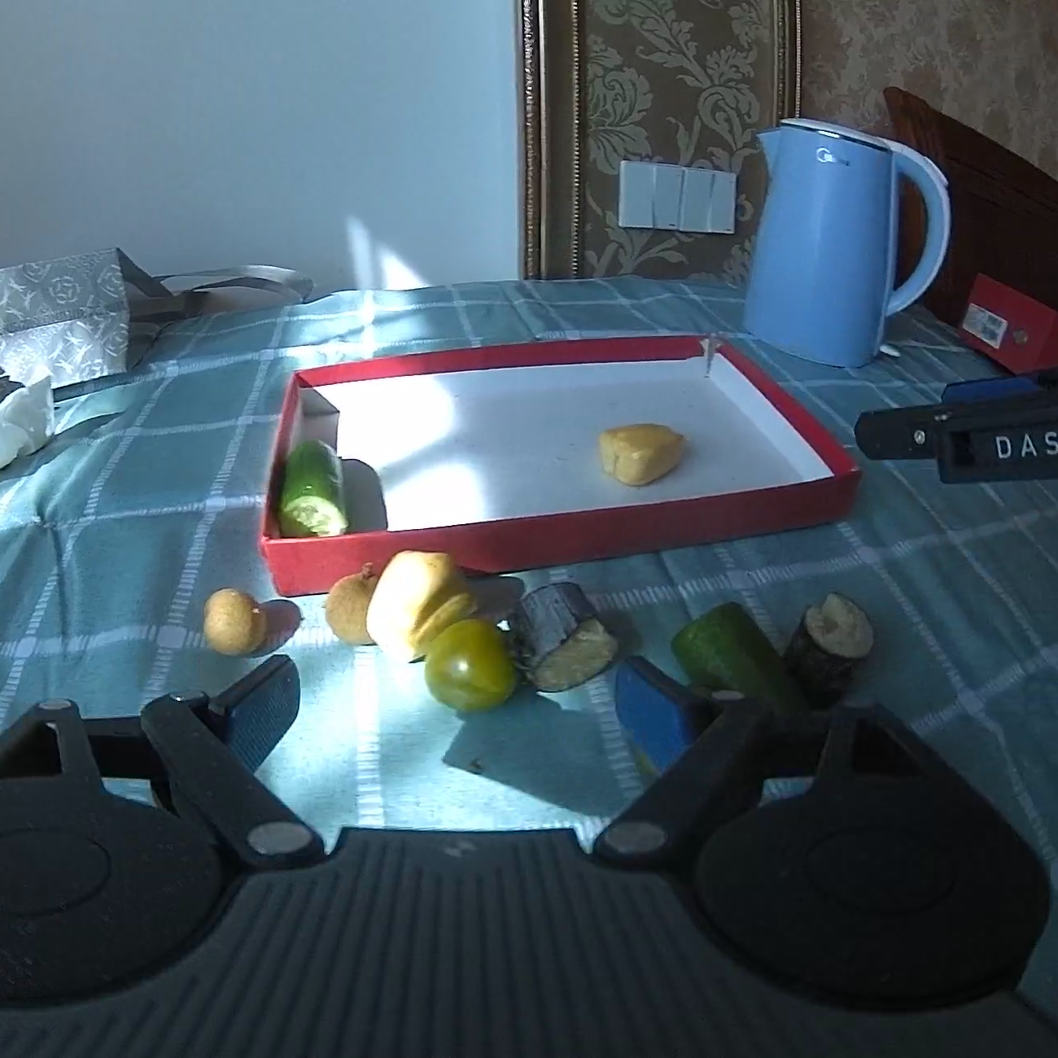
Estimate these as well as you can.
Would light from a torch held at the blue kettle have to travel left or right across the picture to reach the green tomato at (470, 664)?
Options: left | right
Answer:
left
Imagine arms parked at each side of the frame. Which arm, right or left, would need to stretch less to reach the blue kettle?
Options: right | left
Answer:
right
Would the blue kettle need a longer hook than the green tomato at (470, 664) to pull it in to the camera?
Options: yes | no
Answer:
yes
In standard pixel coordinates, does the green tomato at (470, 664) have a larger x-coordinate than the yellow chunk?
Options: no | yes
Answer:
no
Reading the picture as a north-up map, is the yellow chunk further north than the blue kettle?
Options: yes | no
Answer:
no
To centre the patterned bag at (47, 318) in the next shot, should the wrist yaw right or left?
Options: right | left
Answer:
left
